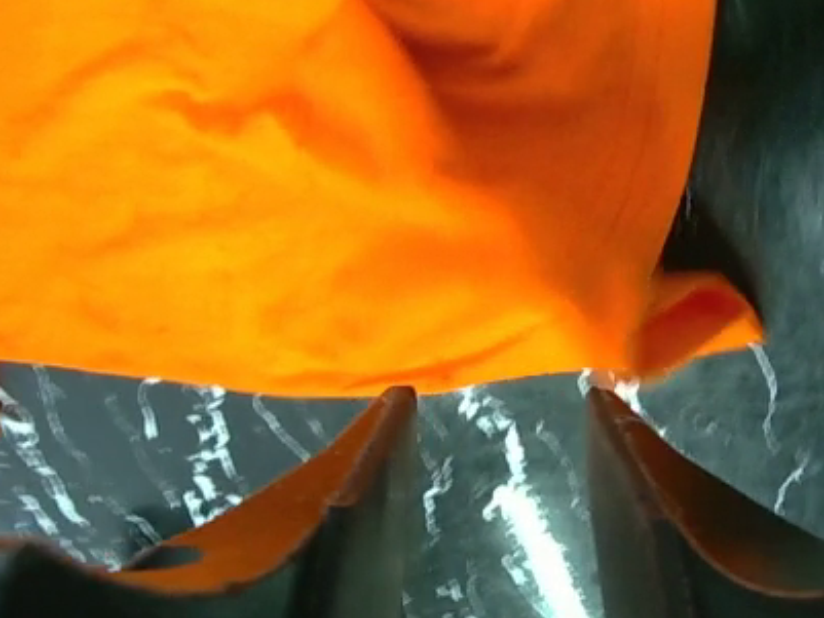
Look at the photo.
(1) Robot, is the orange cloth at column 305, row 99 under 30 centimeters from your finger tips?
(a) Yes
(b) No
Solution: (a)
